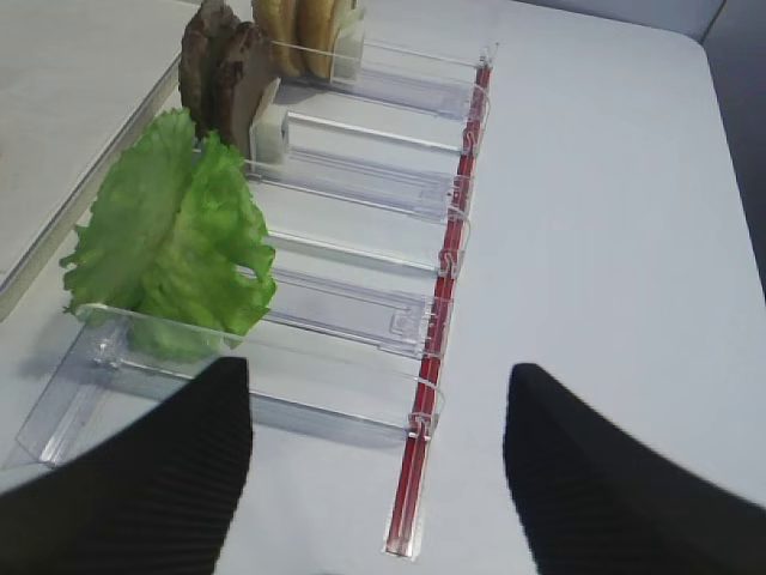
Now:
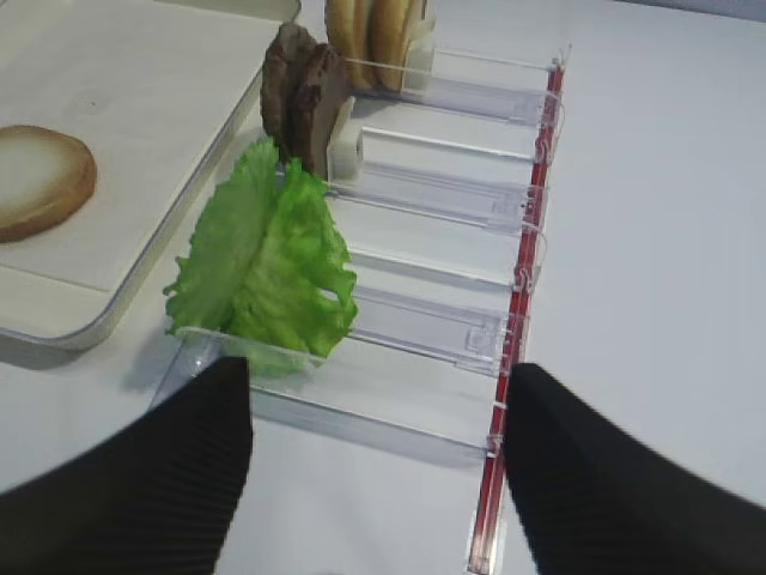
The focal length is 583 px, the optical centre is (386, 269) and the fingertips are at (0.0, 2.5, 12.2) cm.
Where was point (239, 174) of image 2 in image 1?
[148, 141]
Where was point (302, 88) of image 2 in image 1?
[223, 63]
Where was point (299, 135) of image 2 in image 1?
[220, 112]
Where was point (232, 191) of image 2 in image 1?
[140, 158]
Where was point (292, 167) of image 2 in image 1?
[209, 139]
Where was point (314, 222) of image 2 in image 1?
[230, 195]
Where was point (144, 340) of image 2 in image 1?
[43, 323]
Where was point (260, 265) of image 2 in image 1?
[172, 242]
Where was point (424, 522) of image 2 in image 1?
[342, 505]
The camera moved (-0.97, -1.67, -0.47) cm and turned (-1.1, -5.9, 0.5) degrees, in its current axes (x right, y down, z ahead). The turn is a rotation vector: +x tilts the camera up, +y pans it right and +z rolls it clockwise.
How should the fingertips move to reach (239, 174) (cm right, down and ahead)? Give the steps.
In image 1: (148, 141)
Lens distortion: small
With the camera's turn undone = (148, 141) rotated by (1.1, 5.9, -0.5) degrees = (213, 136)
Parallax in y = 136 - 174 = -38 px
Pixels from centre = 136 - 269 = -133 px
Depth = (focal length × move down - pixels from centre × move ahead) / parallax = (583 × (-1.67) - (-133) × (-0.47)) / (-38) = (-973.61 - 62.51) / (-38) = -1036.12 / (-38) = 27.3 cm
Right of the camera = (x - centre x) × depth / focal length = (239 - 386) × 27.3 / 583 = -6.9 cm
Down from the camera = (y - centre y) × depth / focal length = (174 - 269) × 27.3 / 583 = -4.4 cm
From the fingertips = (right, down, depth) - fingertips = (-6.9, -4.4, 27.3) - (0.0, 2.5, 12.2) = (-6.9, -6.9, 15.1) cm
Between the fingers? no
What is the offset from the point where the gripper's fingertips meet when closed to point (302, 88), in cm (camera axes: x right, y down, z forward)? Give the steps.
In image 1: (223, 63)
Lens distortion: small
With the camera's turn undone = (223, 63) rotated by (1.1, 5.9, -0.5) degrees = (283, 56)
Parallax in y = 56 - 88 = -32 px
Pixels from centre = 56 - 269 = -213 px
Depth = (focal length × move down - pixels from centre × move ahead) / parallax = (583 × (-1.67) - (-213) × (-0.47)) / (-32) = (-973.61 - 100.11) / (-32) = -1073.72 / (-32) = 33.6 cm
Right of the camera = (x - centre x) × depth / focal length = (302 - 386) × 33.6 / 583 = -4.8 cm
Down from the camera = (y - centre y) × depth / focal length = (88 - 269) × 33.6 / 583 = -10.4 cm
From the fingertips = (right, down, depth) - fingertips = (-4.8, -10.4, 33.6) - (0.0, 2.5, 12.2) = (-4.8, -12.9, 21.4) cm
Between the fingers? no
